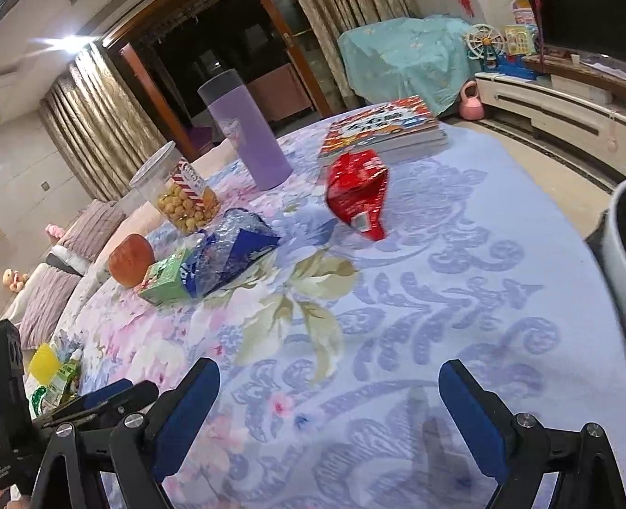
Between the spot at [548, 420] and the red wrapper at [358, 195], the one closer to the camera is the spot at [548, 420].
